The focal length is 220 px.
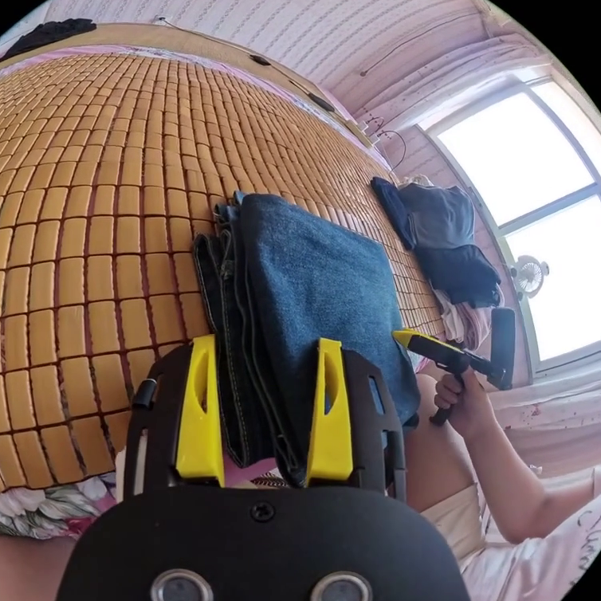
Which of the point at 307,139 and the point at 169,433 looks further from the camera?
the point at 307,139

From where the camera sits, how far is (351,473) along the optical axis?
56 mm

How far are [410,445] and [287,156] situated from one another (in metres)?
0.61

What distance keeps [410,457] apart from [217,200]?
49.2 cm

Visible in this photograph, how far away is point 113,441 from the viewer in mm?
99

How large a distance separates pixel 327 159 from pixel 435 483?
2.548 feet

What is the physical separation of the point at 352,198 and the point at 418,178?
609 mm

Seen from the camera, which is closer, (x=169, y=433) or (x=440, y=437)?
(x=169, y=433)

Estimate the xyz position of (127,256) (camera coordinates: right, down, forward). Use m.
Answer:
(-0.150, -0.045, 0.158)

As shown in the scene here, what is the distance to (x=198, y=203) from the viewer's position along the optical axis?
0.760 ft

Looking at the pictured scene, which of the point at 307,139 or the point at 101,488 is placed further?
the point at 307,139

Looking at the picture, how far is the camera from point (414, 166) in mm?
1693

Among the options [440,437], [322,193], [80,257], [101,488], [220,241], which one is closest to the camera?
[101,488]

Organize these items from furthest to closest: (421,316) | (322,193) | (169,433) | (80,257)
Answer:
(421,316) > (322,193) > (80,257) > (169,433)

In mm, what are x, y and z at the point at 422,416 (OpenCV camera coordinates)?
(244, 211, 361)

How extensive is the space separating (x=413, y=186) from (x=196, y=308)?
866mm

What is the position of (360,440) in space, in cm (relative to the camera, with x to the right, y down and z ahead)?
(2.2, 4.7, 6.6)

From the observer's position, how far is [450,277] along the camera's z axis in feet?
2.27

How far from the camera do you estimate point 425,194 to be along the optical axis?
0.71 meters

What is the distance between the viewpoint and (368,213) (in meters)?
0.60

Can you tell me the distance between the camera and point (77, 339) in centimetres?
11.0

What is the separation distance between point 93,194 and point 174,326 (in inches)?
6.54

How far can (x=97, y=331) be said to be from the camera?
4.83 inches
